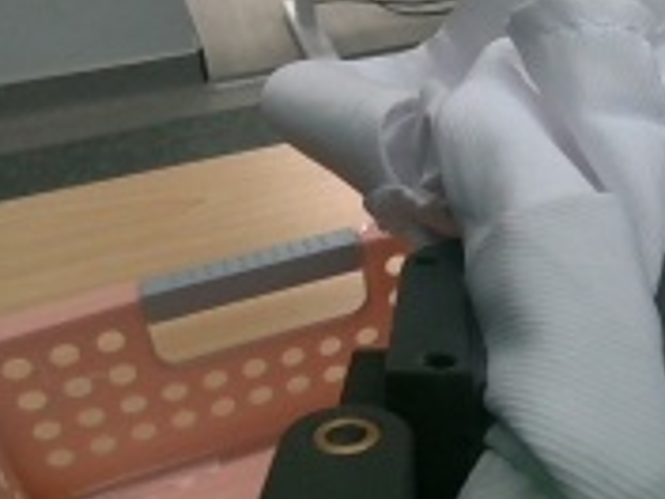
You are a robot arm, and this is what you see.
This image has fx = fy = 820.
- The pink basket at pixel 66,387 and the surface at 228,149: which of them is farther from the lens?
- The surface at 228,149.
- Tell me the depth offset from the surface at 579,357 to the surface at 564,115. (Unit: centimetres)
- ~2.3 cm.
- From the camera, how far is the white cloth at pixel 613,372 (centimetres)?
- ~7.5 cm.
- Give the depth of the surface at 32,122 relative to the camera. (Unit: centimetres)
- ~179.0 cm.
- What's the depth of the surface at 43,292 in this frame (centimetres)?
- ~42.5 cm.
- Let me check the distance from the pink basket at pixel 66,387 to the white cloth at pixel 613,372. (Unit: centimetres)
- ~25.8 cm.
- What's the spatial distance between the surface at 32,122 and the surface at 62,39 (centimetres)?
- ~18.1 cm.
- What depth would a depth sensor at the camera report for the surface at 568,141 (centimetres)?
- ~9.8 cm.
